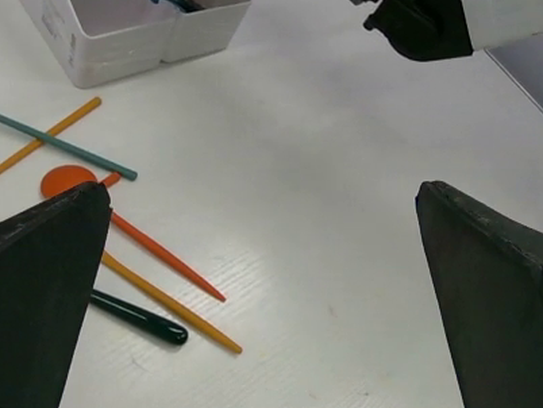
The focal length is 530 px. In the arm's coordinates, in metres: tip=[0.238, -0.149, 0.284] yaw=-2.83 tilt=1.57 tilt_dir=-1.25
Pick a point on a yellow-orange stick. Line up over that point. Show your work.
Yellow-orange stick: pixel (93, 104)
Spot straight below the gripper: (116, 402)
Offset right in the picture ~ -0.067 m
Offset up in the picture ~ 0.237 m
Picture right, in the arm's axes = (cos(yaw), sin(yaw)) = (cos(-2.83), sin(-2.83)) = (-0.952, -0.307)
Picture up, in the arm's axes = (-sin(yaw), cos(yaw)) = (0.307, -0.952)
Move = offset right * picture right + offset up * picture up = -0.067 * (-0.952, -0.307) + 0.237 * (0.307, -0.952) = (0.137, -0.205) m
Goal = tip + move = (0.238, -0.149) + (0.137, -0.205) = (0.375, -0.354) m
Length of the move = sqrt(0.137**2 + (-0.205)**2) = 0.247 m
Already lined up (within 0.02 m)? 0.247 >= 0.02, so no
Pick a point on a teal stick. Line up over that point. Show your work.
Teal stick: pixel (3, 119)
Spot straight below the gripper: (116, 402)
Offset right in the picture ~ -0.131 m
Offset up in the picture ~ 0.197 m
Picture right, in the arm's axes = (cos(yaw), sin(yaw)) = (cos(-2.83), sin(-2.83)) = (-0.952, -0.307)
Picture up, in the arm's axes = (-sin(yaw), cos(yaw)) = (0.307, -0.952)
Move = offset right * picture right + offset up * picture up = -0.131 * (-0.952, -0.307) + 0.197 * (0.307, -0.952) = (0.185, -0.147) m
Goal = tip + move = (0.238, -0.149) + (0.185, -0.147) = (0.423, -0.296) m
Length of the move = sqrt(0.185**2 + (-0.147)**2) = 0.236 m
Already lined up (within 0.02 m)? 0.236 >= 0.02, so no
